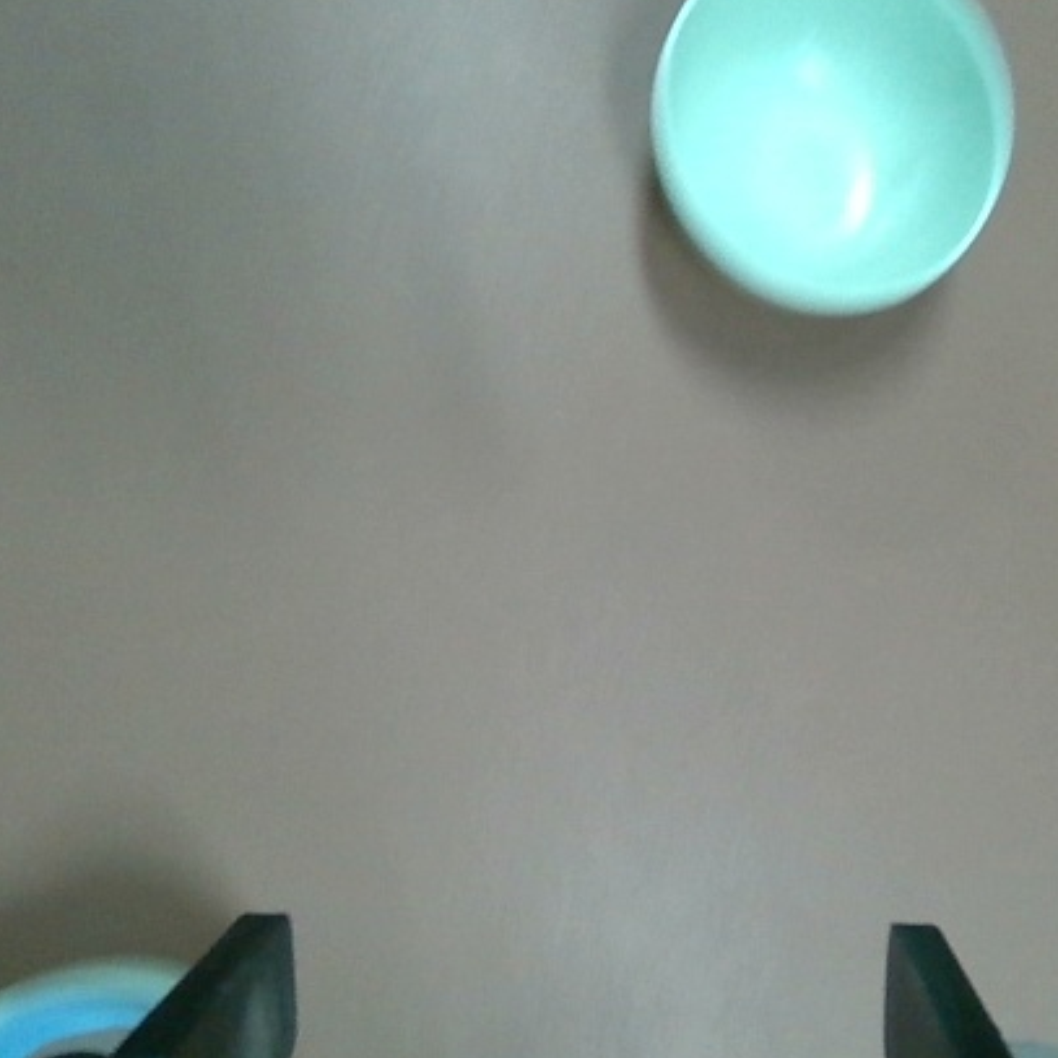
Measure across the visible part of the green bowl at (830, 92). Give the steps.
True size ≈ 13.3 cm
Edge pixels: (653, 137), (1012, 137)
Size in the image = 1012 - 653 = 359 px
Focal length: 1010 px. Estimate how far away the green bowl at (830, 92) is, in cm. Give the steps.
Distance from the camera = focal length · true size / size in the image = 1010 · 13.3 / 359 = 37.4 cm
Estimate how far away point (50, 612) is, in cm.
36.9
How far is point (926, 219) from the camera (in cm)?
39.4
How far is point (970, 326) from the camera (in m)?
0.431
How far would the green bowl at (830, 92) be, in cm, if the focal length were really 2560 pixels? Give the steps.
Distance from the camera = focal length · true size / size in the image = 2560 · 13.3 / 359 = 94.8 cm
